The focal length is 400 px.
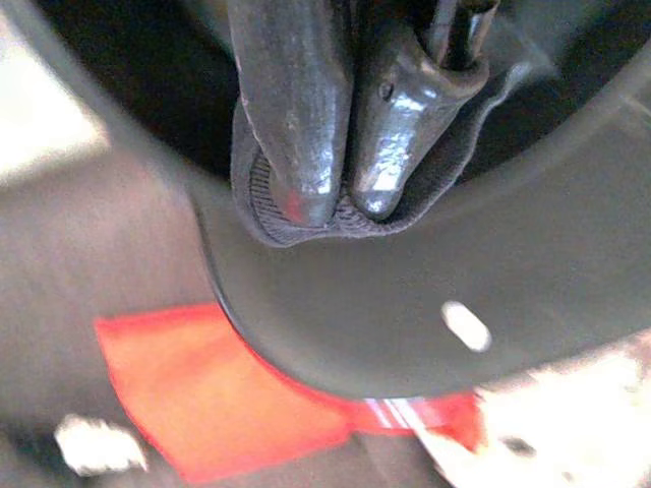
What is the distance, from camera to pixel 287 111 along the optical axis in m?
0.060

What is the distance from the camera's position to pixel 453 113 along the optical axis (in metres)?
0.063

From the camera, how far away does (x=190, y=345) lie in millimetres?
518

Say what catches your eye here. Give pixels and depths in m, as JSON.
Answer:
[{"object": "garment", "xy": [264, 219], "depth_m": 0.088}]

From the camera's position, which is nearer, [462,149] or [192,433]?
[462,149]

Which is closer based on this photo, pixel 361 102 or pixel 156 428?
pixel 361 102

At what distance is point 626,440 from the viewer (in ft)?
1.791

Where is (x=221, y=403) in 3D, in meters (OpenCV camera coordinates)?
(-0.140, 0.206, 0.538)

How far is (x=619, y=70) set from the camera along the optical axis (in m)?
0.187

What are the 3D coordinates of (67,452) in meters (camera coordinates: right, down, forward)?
(-0.407, 0.322, 0.630)

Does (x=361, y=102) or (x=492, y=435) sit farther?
(x=492, y=435)

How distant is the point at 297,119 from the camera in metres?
0.060

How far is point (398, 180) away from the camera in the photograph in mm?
72

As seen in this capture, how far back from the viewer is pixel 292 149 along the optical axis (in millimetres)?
64

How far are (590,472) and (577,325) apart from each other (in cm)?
46.4

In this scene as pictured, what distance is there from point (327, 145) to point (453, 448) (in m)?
0.683

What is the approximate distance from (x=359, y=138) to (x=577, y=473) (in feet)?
2.268
